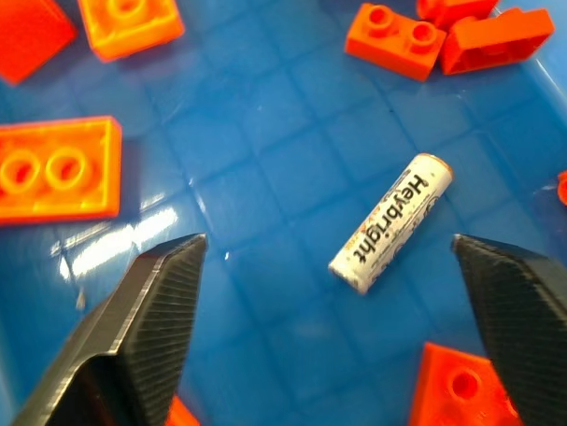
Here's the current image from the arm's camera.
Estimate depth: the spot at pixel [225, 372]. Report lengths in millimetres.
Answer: 118 millimetres
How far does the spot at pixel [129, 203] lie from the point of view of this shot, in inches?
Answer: 5.1 inches
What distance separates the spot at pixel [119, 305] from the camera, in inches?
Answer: 2.5 inches
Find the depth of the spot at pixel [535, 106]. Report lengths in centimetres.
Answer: 13.6 centimetres
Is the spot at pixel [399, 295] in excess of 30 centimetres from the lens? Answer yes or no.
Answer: No
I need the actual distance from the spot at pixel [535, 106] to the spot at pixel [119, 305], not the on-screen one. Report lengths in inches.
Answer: 6.0 inches
